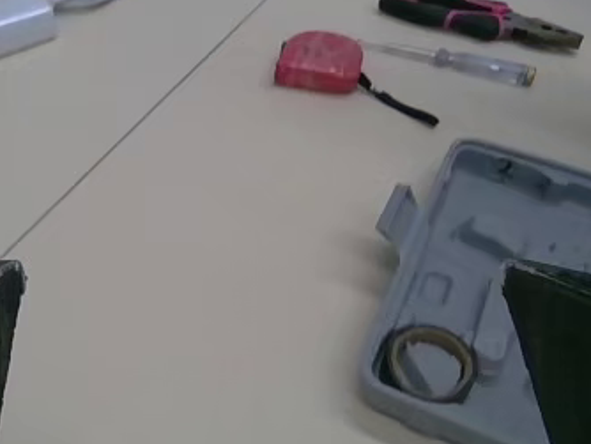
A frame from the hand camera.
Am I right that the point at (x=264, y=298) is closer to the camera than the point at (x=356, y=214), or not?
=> yes
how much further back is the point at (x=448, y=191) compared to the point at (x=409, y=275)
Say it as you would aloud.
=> three inches
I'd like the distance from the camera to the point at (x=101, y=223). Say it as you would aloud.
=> fifteen inches
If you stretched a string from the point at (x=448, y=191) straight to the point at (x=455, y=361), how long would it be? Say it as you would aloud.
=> five inches
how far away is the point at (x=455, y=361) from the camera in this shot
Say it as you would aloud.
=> thirteen inches
